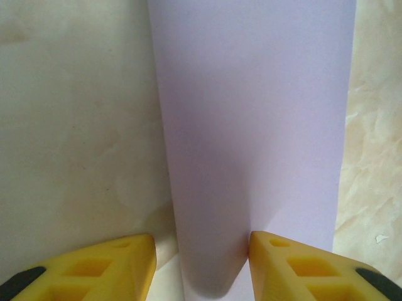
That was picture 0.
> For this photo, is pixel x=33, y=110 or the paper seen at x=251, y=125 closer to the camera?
pixel x=33, y=110
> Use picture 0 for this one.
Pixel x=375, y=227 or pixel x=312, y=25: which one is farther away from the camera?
Pixel x=375, y=227, I'd say.
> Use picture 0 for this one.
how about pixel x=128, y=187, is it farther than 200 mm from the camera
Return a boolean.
False
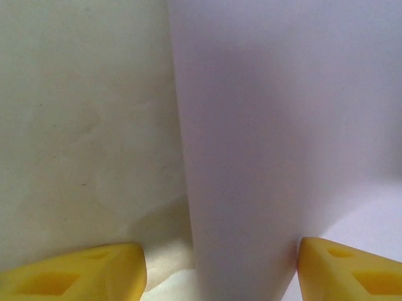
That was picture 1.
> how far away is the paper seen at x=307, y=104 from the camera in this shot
It's about 82 mm away.
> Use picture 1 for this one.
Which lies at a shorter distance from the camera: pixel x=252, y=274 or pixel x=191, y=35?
The closer one is pixel x=191, y=35.
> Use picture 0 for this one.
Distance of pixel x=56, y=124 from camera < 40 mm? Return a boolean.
False
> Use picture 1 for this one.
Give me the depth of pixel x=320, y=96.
It's roughly 83 mm from the lens.
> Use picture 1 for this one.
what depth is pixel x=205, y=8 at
The depth is 68 mm.
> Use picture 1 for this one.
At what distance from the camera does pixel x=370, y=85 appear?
Depth: 85 mm.
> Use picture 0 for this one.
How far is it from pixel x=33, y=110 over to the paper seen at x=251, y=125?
roughly 69 mm
